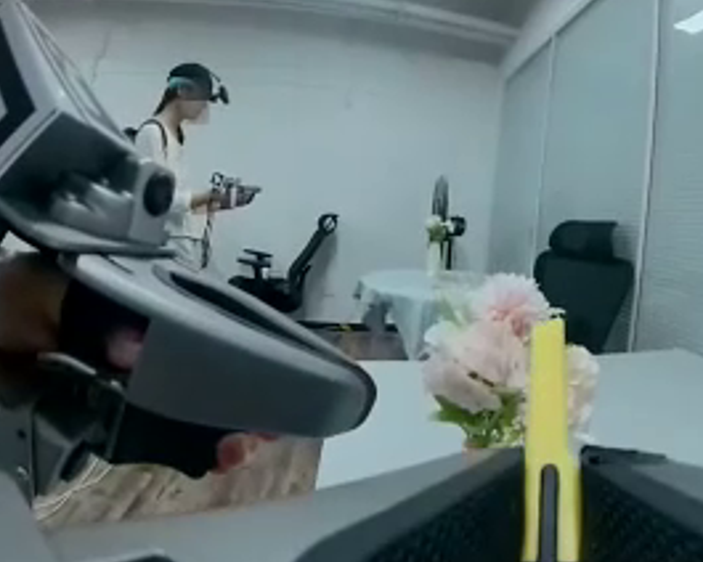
Point 653,22 is more remote from the camera than the utility knife at 542,441 by 0.9 metres.
The picture puts point 457,112 at a depth of 3.4 metres.
From the lens, point 279,91 is about 3.6 metres away.
